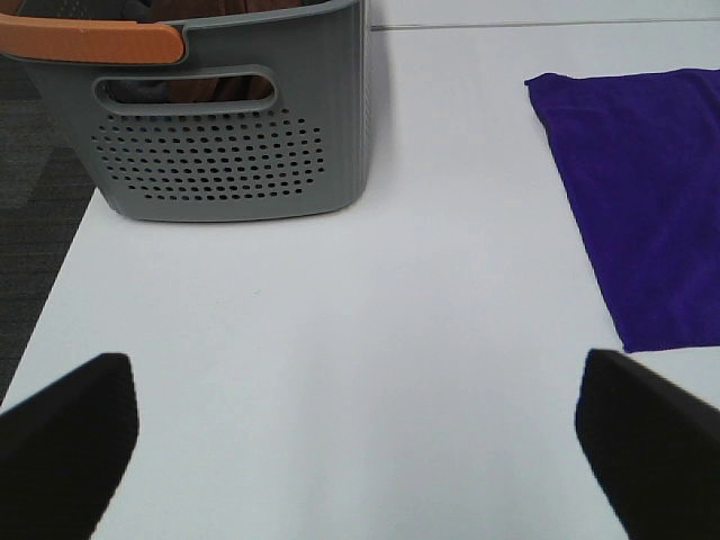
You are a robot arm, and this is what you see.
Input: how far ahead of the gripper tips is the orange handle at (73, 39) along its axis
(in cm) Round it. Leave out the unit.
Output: 25
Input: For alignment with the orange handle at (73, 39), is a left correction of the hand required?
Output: yes
